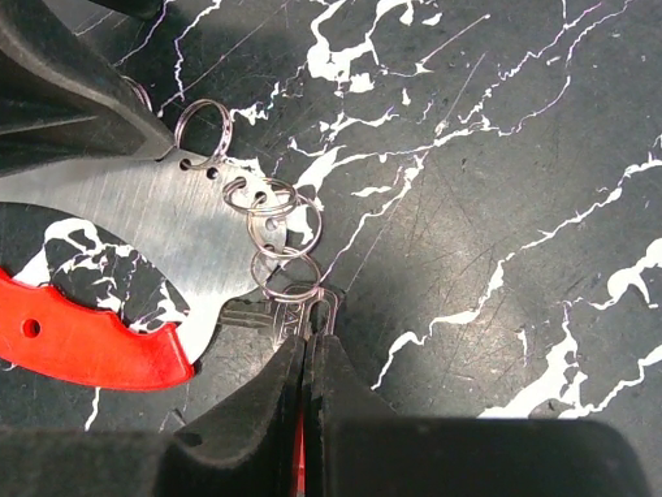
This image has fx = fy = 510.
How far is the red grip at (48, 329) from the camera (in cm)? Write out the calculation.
Actual size: about 2.8 cm
Edge pixels: (34, 369), (61, 296)
Size in the image = sqrt((61 - 34)^2 + (369 - 296)^2) = 78 px
Depth = focal length * actual size / size in the image = 510 * 2.8 / 78 = 18.3 cm
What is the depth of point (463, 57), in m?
0.164
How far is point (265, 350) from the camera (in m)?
0.172
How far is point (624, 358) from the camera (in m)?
0.159
